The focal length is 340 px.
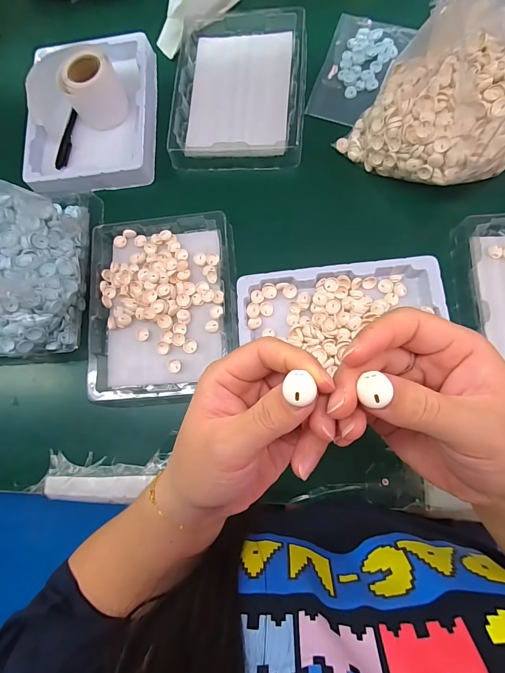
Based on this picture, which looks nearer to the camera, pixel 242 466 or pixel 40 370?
pixel 242 466

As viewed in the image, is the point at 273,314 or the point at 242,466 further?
the point at 273,314

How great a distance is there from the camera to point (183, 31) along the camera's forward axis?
0.484 m

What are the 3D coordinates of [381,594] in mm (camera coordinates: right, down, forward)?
(82, 164, 218)

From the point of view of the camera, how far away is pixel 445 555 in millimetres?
229

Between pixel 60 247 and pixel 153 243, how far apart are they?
0.341ft

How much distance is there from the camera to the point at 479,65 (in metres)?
0.367

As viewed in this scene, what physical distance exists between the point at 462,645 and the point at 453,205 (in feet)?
1.397

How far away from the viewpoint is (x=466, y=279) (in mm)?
380

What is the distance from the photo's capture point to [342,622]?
19.9 cm

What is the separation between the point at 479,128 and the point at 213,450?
0.415 meters

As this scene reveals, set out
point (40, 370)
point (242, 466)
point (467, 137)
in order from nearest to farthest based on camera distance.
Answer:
point (242, 466), point (467, 137), point (40, 370)

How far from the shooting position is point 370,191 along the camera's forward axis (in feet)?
1.478

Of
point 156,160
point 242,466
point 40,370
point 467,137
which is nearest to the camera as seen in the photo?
point 242,466

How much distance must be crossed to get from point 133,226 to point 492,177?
0.438 meters

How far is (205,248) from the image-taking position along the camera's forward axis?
16.56 inches

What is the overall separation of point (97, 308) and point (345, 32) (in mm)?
503

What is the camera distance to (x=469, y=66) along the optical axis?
370 mm

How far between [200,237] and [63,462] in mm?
313

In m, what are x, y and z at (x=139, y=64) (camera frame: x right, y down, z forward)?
(-0.158, -0.378, 0.476)

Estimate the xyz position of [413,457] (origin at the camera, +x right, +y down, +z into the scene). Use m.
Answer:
(0.091, 0.069, 0.194)

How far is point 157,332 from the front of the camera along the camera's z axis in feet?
1.304

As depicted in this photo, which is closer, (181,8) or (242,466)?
(242,466)
